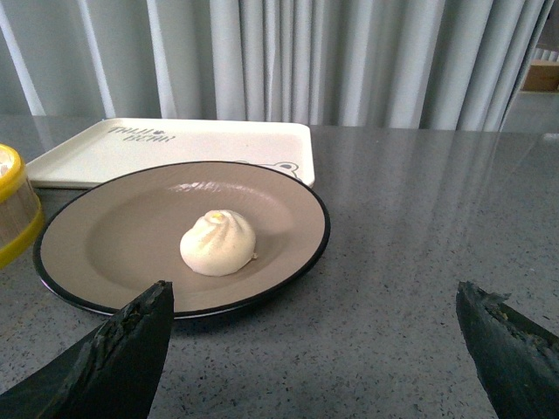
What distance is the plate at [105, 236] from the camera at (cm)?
28.9 centimeters.
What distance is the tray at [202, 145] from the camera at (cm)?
57.3 centimeters.
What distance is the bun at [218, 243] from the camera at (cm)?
24.6 centimeters.
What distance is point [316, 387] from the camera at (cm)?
20.9 centimeters.
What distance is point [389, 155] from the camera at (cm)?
55.5 centimeters.
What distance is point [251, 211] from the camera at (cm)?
34.3 centimeters.
